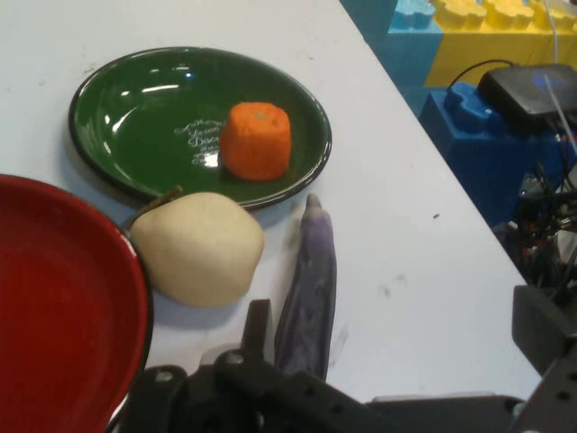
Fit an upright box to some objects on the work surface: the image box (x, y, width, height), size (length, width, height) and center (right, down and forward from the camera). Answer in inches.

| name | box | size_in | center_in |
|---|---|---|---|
| beige round vegetable | [131, 193, 133, 114] | [3.2, 2.5, 2.5] | [-2.4, 1.2, 14.6] |

